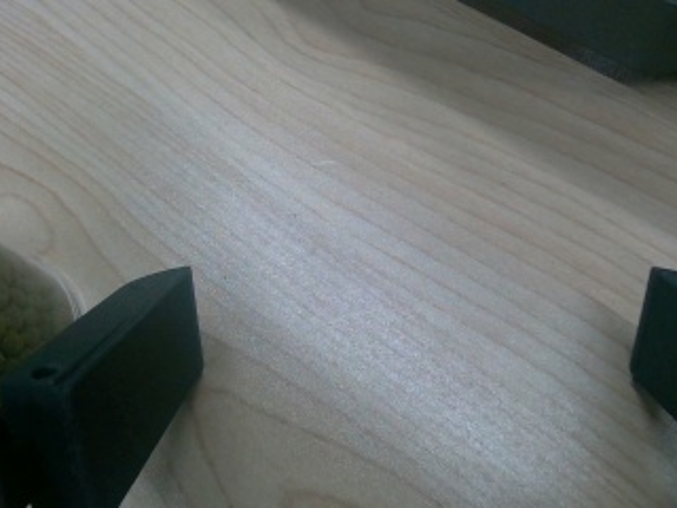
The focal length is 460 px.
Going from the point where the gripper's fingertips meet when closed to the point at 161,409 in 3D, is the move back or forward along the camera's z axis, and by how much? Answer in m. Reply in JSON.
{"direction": "back", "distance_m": 0.035}

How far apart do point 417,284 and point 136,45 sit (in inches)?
5.22

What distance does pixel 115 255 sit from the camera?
13.0cm

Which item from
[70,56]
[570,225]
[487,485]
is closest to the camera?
[487,485]

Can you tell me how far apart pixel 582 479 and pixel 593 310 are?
4.0cm

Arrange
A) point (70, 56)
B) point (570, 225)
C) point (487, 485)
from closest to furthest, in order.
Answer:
point (487, 485) < point (570, 225) < point (70, 56)

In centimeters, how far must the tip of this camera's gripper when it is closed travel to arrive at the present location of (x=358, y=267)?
1.7

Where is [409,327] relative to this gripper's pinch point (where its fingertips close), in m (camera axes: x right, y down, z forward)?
(0.000, 0.012, 0.003)

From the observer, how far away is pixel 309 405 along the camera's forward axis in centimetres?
10.8

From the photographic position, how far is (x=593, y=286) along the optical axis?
0.115 metres

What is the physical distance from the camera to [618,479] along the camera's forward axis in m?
0.094

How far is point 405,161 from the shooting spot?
13.7 cm

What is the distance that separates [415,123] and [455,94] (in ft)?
0.061

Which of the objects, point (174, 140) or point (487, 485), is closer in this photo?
point (487, 485)

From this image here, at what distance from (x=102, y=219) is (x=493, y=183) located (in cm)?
11.3

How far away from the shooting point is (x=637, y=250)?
11.8 cm

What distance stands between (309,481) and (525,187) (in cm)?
9.6

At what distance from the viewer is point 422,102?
148mm

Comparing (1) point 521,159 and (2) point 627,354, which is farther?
(1) point 521,159

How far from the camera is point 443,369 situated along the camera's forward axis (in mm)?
109

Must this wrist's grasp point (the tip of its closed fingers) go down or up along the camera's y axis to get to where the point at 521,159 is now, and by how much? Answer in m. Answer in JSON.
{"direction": "up", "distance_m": 0.035}

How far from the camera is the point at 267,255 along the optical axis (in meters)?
0.126

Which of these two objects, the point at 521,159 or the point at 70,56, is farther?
the point at 70,56

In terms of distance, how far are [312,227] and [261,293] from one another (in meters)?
0.023

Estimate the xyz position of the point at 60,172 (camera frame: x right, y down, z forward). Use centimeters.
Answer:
(-8.3, -2.4, 14.4)

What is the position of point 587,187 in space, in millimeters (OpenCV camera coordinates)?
(72, -19, 128)

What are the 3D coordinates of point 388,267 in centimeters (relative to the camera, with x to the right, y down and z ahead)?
(1.3, 0.4, 12.2)
